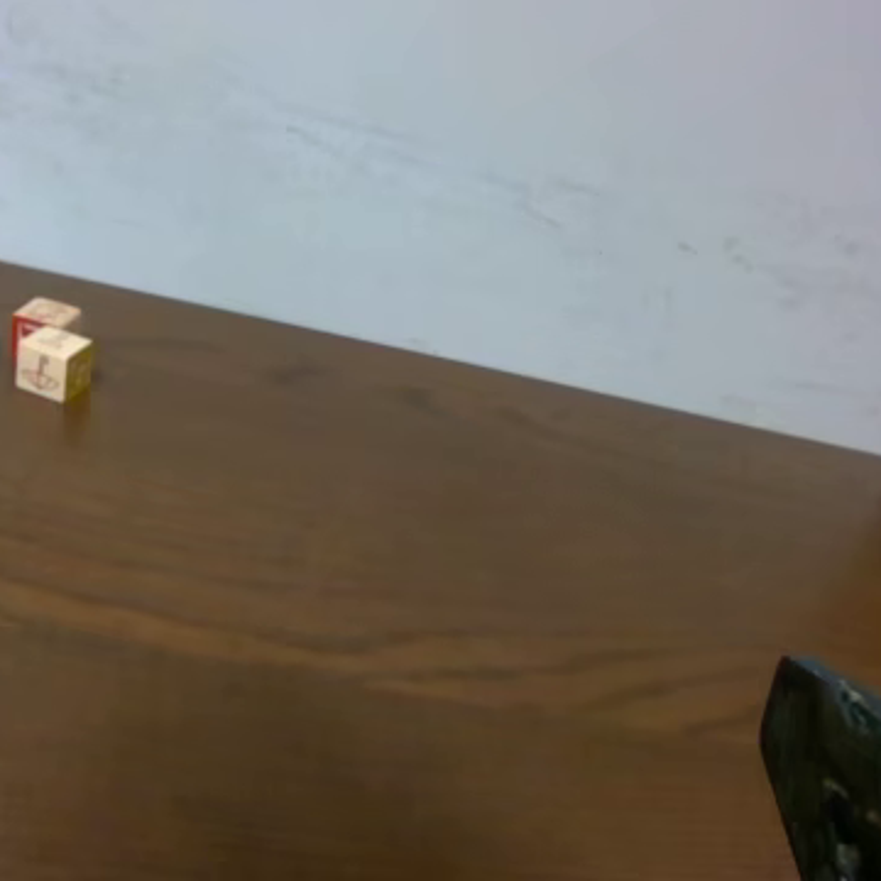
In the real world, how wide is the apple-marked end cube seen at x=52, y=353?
I'd put it at 3.9 cm.
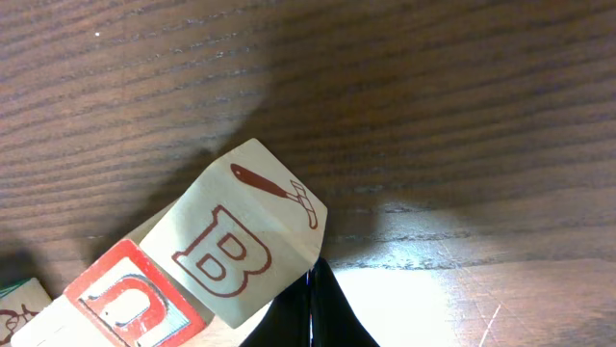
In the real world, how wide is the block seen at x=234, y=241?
I'd put it at 3.9 cm.
